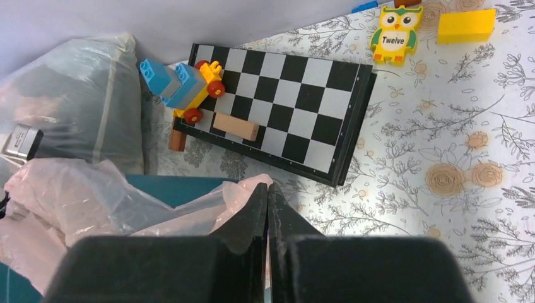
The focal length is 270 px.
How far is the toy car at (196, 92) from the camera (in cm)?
40.5
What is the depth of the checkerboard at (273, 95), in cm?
39.0
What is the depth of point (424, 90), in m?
0.333
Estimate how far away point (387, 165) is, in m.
0.352
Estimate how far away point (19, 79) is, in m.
0.422
